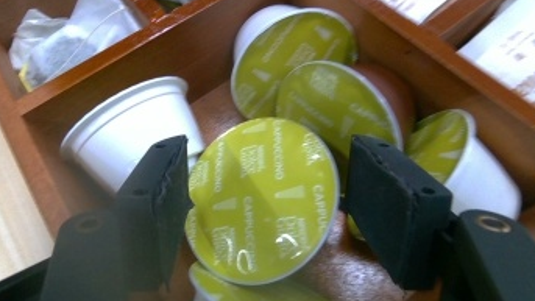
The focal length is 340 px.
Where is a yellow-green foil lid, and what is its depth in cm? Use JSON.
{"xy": [264, 178], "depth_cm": 10.7}
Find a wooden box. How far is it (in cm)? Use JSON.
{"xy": [181, 46], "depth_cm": 13.4}
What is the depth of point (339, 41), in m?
0.134
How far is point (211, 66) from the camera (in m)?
0.154
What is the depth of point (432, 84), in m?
0.117
